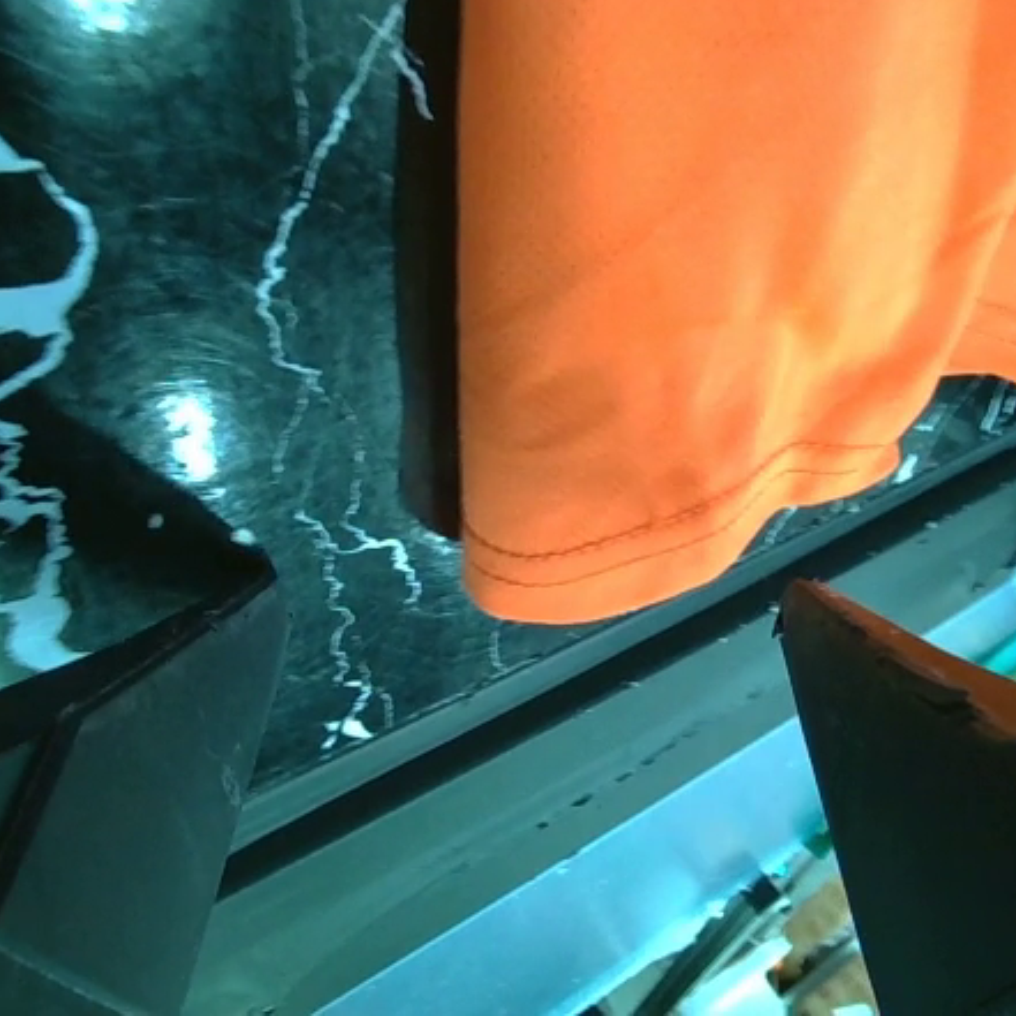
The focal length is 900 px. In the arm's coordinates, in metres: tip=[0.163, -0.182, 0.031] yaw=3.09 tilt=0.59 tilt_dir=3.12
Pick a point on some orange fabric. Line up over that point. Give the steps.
Orange fabric: at (798, 164)
Where the gripper would land: (509, 566)
Gap right in the picture ≈ 0.046 m
Gap up in the picture ≈ 0.061 m
Picture right, in the arm's axes = (cos(yaw), sin(yaw)) = (cos(3.09), sin(3.09)) = (-0.999, 0.052)
Picture up, in the arm's axes = (-sin(yaw), cos(yaw)) = (-0.052, -0.999)
Move = gap right · picture right + gap up · picture up = 0.046 · (-0.999, 0.052) + 0.061 · (-0.052, -0.999) = (-0.049, -0.059) m
New position = tip + move = (0.163, -0.182) + (-0.049, -0.059) = (0.114, -0.241) m
Distance to move = √((-0.049)² + (-0.059)²) = 0.077 m
Lined up to begin with (within 0.02 m)? 0.077 ≥ 0.02, so no
